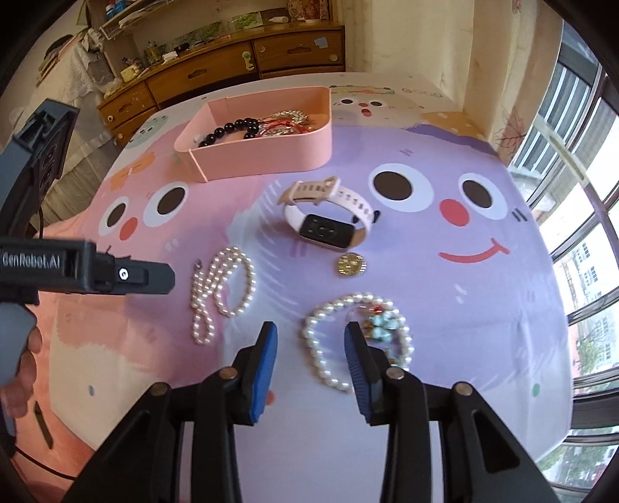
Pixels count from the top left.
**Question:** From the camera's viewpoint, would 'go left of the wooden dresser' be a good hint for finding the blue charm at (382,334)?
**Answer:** no

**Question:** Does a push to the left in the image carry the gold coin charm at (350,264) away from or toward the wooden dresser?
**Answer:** toward

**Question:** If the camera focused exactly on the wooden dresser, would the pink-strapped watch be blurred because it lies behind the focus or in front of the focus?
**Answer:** in front of the focus

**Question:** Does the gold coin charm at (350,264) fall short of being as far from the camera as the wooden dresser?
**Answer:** yes

